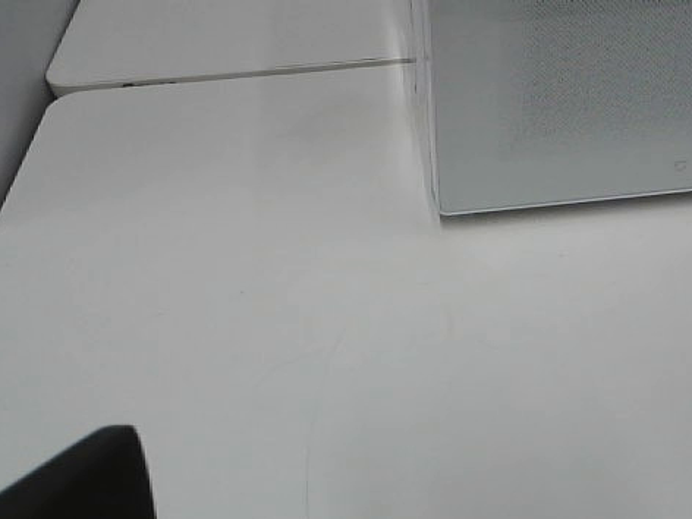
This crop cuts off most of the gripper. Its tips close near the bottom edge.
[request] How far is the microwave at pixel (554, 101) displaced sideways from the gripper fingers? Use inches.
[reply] right: 3.2 inches
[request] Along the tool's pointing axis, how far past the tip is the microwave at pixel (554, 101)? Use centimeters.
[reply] 38.1 centimeters
